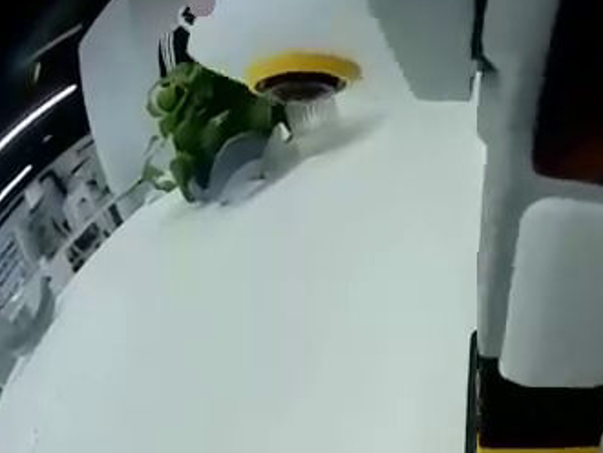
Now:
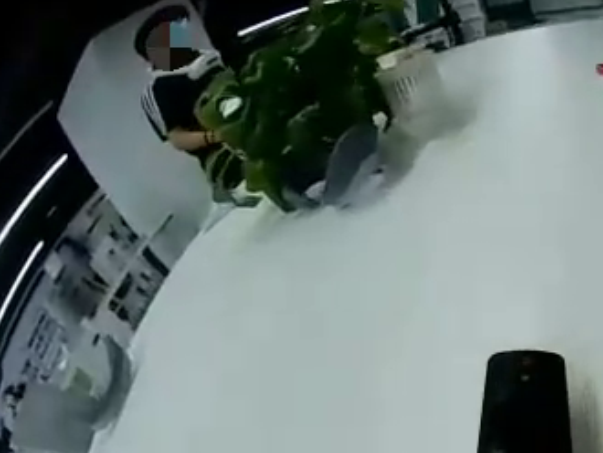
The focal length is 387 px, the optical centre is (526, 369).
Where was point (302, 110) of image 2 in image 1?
[221, 113]
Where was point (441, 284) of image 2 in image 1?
[227, 272]
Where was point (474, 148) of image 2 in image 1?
[331, 167]
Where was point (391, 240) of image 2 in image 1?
[228, 235]
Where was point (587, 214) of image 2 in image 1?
[351, 225]
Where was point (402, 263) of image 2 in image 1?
[220, 255]
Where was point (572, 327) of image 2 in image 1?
[269, 312]
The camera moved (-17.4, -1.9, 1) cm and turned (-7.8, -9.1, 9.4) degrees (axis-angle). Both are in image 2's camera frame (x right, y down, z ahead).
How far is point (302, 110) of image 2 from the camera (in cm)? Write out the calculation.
In image 1: (221, 113)
Lens distortion: too large to triangulate
Estimated depth ~ 35.2 cm
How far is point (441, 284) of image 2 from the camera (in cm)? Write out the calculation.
In image 1: (227, 272)
Lens distortion: too large to triangulate
Estimated depth ~ 28.2 cm
